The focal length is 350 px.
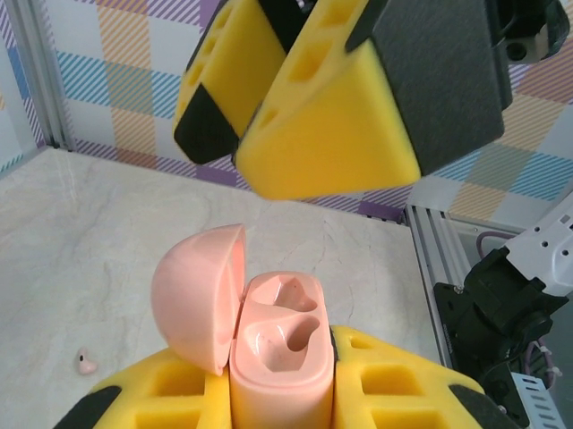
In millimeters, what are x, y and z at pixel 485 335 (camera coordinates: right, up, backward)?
(245, -144, -418)

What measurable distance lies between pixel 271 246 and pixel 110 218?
256 millimetres

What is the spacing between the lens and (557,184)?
25.69 inches

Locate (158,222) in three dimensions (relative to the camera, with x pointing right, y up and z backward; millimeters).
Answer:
(-195, -12, -559)

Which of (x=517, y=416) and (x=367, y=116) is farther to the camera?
(x=517, y=416)

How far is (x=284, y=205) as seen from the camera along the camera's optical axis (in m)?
0.65

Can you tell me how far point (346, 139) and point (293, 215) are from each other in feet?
1.82

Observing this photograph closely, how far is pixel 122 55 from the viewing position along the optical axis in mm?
625

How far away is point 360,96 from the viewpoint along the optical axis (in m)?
0.07

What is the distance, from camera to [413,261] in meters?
0.58

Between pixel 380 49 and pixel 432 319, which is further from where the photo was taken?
pixel 432 319

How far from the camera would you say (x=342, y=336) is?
3.04 inches

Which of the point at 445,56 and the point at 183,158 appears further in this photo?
the point at 183,158

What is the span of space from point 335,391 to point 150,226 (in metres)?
0.53

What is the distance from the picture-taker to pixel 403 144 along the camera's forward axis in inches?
2.98

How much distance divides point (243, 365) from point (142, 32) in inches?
26.55

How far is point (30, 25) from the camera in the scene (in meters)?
0.59

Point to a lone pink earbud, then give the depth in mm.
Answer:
(87, 361), 361 mm
